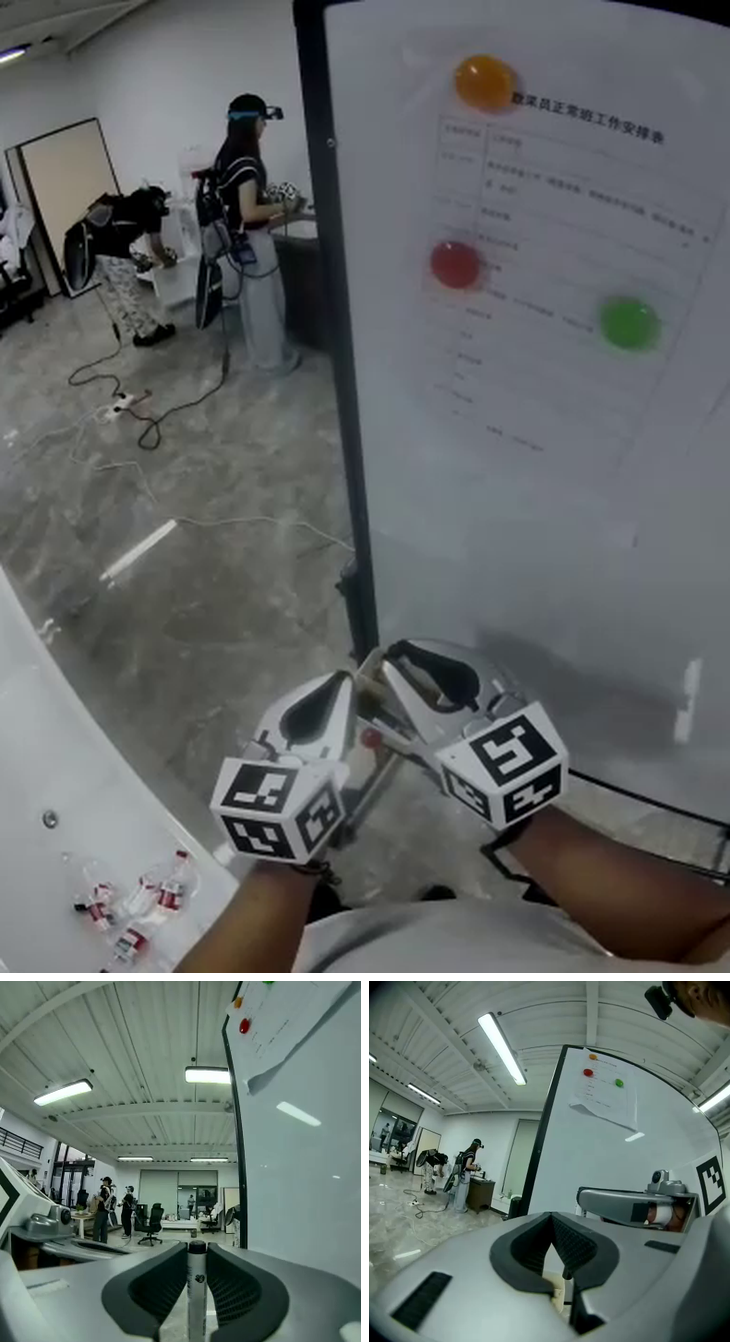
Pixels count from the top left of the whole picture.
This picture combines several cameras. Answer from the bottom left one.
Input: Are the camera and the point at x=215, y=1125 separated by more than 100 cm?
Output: yes
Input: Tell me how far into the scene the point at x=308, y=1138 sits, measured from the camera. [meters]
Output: That's 0.084 m.
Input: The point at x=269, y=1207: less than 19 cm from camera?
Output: yes
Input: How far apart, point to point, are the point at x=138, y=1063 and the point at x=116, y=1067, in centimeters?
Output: I get 31.2 cm.
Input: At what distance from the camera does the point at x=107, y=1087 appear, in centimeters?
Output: Around 207.0 cm.
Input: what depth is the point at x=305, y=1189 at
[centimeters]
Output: Close to 8.4 cm.
